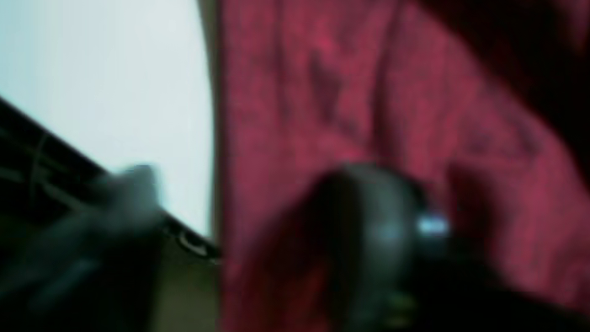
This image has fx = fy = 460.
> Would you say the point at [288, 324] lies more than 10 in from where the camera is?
no
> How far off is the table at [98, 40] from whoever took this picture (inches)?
4.3 in
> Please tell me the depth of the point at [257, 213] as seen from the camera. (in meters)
0.107 m
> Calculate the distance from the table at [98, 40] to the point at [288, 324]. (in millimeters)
80 mm
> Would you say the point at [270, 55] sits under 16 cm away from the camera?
yes
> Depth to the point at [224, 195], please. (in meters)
0.108 m
